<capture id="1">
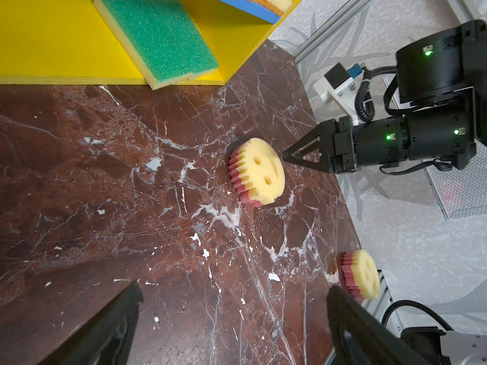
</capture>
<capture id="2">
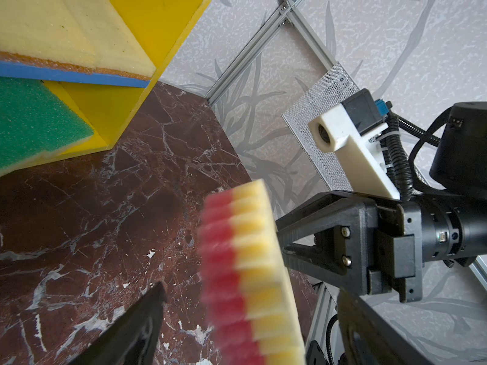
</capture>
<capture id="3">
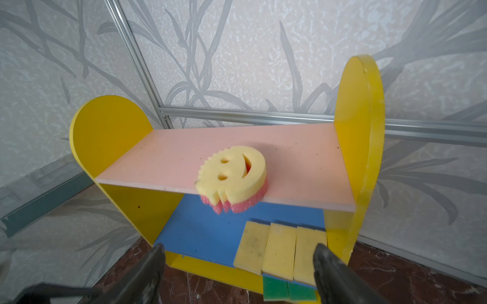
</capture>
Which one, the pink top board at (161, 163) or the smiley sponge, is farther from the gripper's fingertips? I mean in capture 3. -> the pink top board
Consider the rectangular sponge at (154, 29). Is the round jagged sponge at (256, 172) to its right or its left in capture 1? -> right
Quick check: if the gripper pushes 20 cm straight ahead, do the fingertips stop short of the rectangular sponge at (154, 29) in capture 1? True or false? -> true
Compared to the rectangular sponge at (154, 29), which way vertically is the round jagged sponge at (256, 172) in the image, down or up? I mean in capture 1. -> down
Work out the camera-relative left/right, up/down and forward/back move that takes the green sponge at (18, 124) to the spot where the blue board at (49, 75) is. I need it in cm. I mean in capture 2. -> right 9.3 cm; up 2.3 cm; back 6.0 cm
